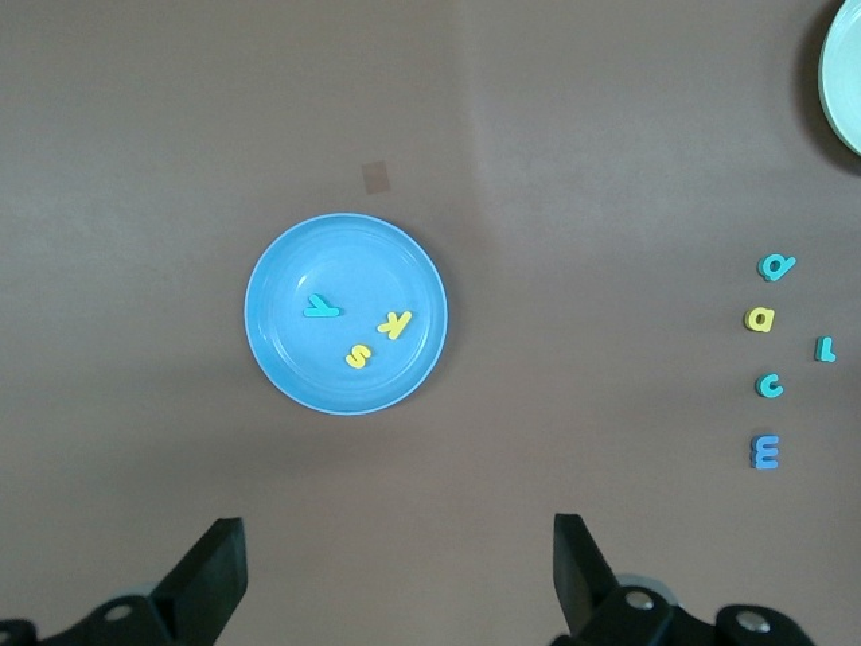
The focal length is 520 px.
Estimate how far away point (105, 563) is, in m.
0.564
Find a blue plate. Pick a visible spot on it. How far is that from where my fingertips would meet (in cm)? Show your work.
Where the fingertips would meet: pixel (402, 526), depth: about 16.4 cm
Blue plate: pixel (345, 299), depth: about 52.5 cm
Forward = object depth - fingertip depth = 52.5 - 16.4 = 36.1 cm
Right of the fingertips: about -8.0 cm
Down from the fingertips: about -9.2 cm
Total distance = sqrt(forward^2 + right^2 + down^2) = sqrt(36.1^2 + (-8.0)^2 + (-9.2)^2) = 38.1 cm
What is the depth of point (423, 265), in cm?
51.1
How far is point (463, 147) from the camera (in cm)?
51.2
